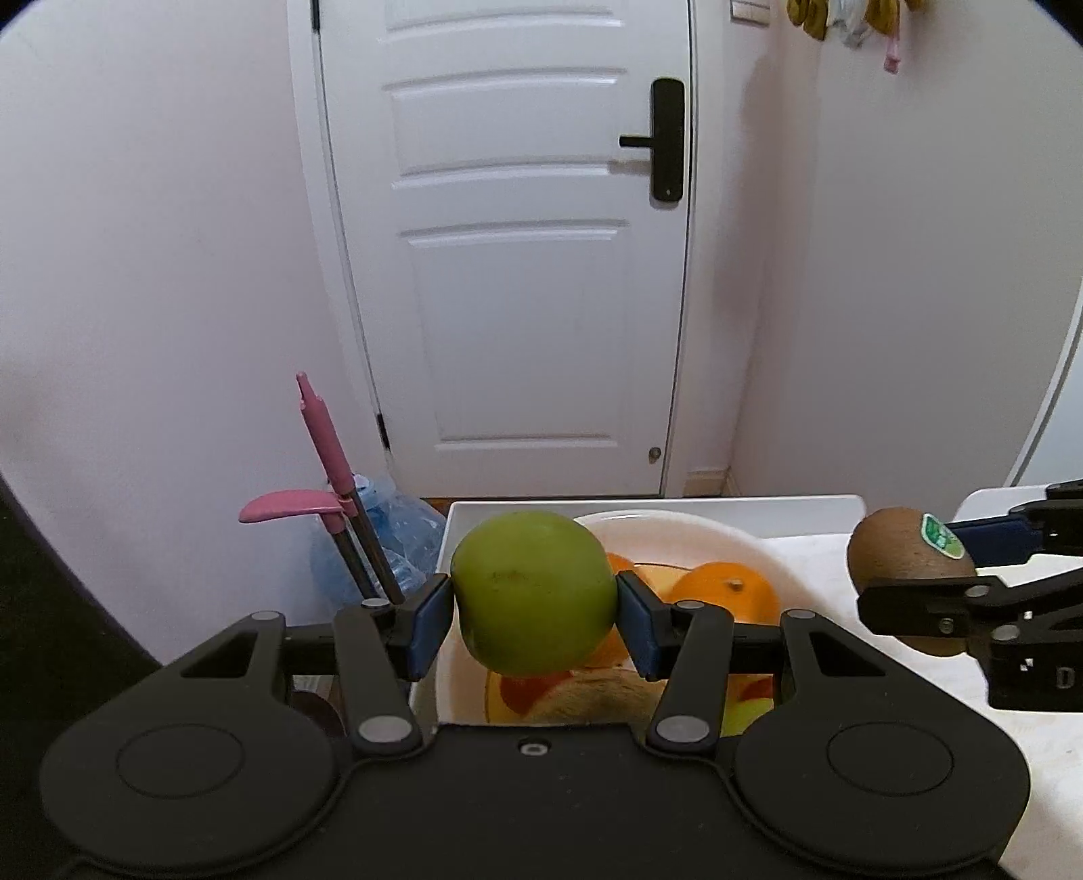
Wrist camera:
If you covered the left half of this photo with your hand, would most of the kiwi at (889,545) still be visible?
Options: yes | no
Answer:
yes
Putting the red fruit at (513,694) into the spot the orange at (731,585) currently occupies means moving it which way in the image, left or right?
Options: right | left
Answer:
right
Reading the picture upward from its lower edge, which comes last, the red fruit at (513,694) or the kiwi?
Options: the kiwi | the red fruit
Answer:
the kiwi
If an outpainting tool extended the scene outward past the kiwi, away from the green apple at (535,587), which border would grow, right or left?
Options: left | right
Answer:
right
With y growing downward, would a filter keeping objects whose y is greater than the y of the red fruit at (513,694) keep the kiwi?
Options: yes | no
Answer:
no
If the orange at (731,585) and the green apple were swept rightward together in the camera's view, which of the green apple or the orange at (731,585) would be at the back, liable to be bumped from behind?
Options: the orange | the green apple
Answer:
the green apple
